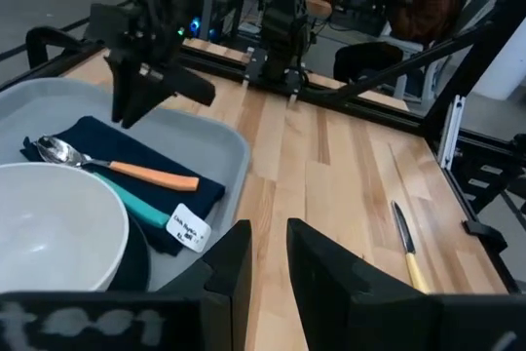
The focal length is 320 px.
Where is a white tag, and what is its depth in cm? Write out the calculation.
Location: (185, 229)
Opposite edges: (172, 215), (206, 243)
Span in pixels = √((206 − 172)² + (243 − 215)²) = 44 px
True span ≈ 4.9 cm
Depth = focal length × true span / span in pixels = 320 × 4.9 / 44 = 35.6 cm
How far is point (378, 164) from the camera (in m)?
0.572
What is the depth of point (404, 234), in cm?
44.1
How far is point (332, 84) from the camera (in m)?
0.774
